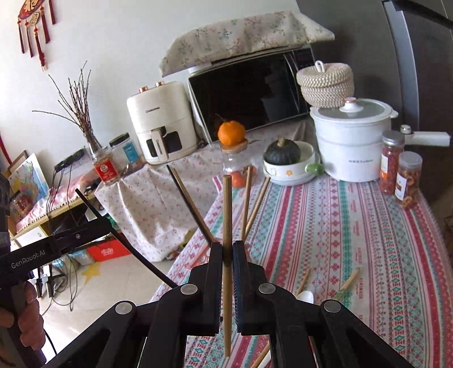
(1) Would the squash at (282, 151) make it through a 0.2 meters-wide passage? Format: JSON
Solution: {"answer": true}
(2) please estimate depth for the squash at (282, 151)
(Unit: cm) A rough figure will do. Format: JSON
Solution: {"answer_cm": 55}
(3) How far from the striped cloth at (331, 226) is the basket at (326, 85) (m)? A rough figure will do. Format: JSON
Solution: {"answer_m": 0.35}
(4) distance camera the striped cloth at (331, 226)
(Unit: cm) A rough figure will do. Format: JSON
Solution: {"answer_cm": 41}
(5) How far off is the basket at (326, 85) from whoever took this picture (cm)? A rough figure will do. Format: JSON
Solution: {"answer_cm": 44}
